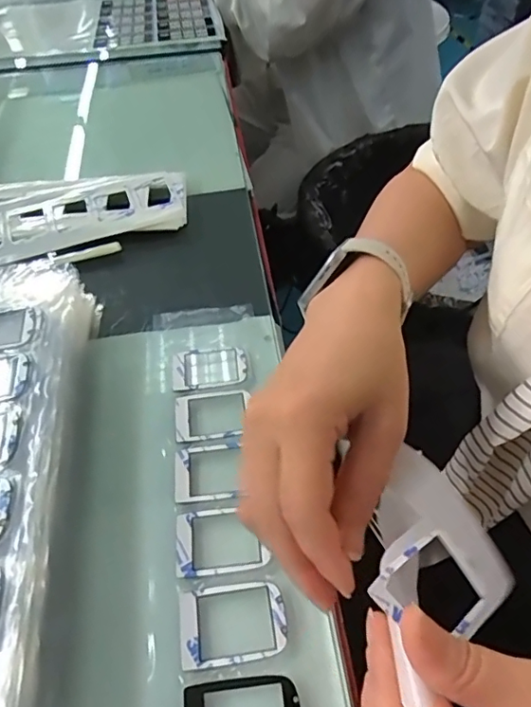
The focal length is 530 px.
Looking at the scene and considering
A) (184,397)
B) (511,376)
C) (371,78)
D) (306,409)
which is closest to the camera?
(306,409)

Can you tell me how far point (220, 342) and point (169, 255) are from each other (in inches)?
4.77

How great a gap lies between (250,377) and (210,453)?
2.47 inches

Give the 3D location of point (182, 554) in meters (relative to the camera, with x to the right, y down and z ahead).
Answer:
(-0.044, 0.107, 0.282)

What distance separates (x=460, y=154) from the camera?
34.9 cm

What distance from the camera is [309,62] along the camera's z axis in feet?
3.284

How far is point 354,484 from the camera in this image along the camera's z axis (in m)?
0.223

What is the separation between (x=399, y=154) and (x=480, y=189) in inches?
29.61

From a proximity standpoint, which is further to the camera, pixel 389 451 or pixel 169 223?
pixel 169 223

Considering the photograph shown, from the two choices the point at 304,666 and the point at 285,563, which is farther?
the point at 304,666

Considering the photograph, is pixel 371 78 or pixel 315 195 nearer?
pixel 315 195

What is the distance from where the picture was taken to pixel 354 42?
0.997m

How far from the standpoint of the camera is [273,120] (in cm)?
117.2

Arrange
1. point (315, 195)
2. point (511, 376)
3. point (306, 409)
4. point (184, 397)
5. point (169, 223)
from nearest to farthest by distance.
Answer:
point (306, 409)
point (511, 376)
point (184, 397)
point (169, 223)
point (315, 195)

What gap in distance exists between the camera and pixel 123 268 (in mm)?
451

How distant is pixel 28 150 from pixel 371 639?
0.780m

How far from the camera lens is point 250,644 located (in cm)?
25.3

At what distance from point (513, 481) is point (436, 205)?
197mm

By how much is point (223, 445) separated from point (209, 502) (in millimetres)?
38

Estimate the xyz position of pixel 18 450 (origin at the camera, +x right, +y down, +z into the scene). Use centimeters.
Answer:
(-12.4, 4.9, 26.6)

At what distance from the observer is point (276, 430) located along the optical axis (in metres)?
0.214

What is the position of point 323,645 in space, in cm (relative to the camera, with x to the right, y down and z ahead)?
(2.8, 13.9, 25.3)

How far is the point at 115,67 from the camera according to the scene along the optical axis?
2.456 feet
